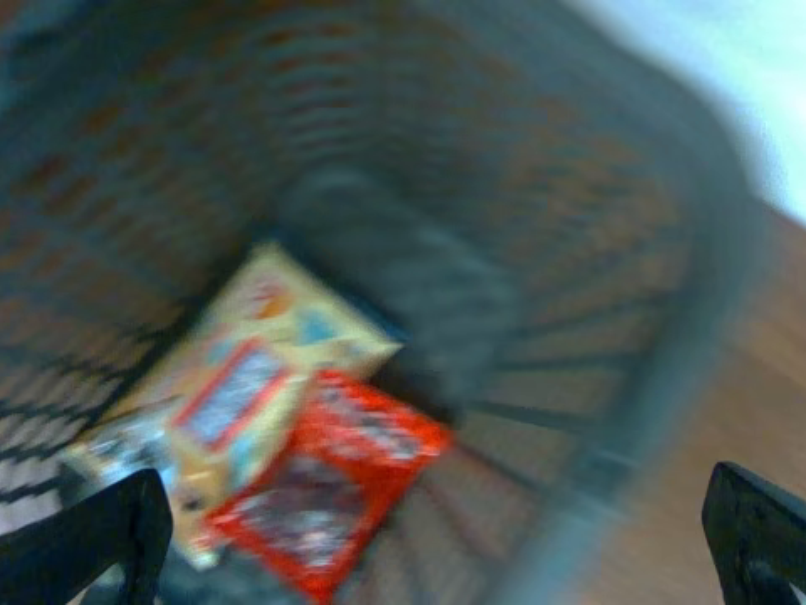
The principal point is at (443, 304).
Q1. Output the position of the red crinkly plastic snack packet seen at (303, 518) minus the position of the fingertips, along camera axes x right, y down, z forward, in centimetres.
A1. -10.1, 12.4, 30.5

